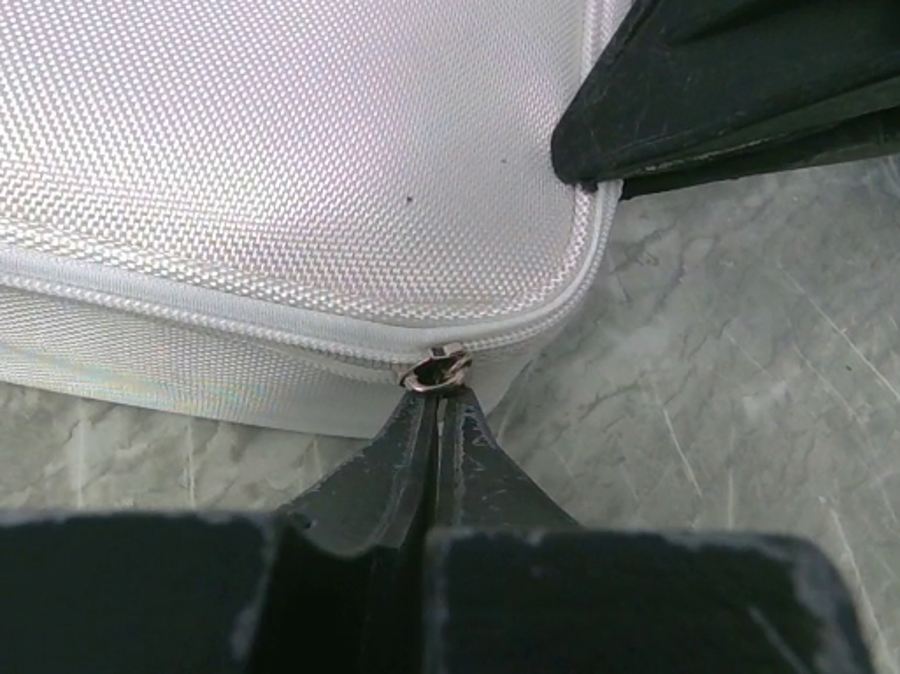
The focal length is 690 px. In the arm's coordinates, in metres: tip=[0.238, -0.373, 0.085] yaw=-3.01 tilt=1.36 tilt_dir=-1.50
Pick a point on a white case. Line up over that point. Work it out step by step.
White case: pixel (234, 169)
Spot straight below the gripper: (447, 400)
Error right in the image ~ -0.049 m
Error up in the image ~ 0.034 m
Image right, in the arm's axes = (cos(yaw), sin(yaw)) = (cos(-3.01), sin(-3.01)) = (-0.991, -0.131)
Image up, in the arm's axes = (-sin(yaw), cos(yaw)) = (0.131, -0.991)
Move = error right * image right + error up * image up = -0.049 * (-0.991, -0.131) + 0.034 * (0.131, -0.991) = (0.053, -0.027) m
Goal = tip + move = (0.238, -0.373) + (0.053, -0.027) = (0.291, -0.400) m
Length of the move = sqrt(0.053**2 + (-0.027)**2) = 0.059 m
Already lined up (within 0.02 m)? 0.059 >= 0.02, so no
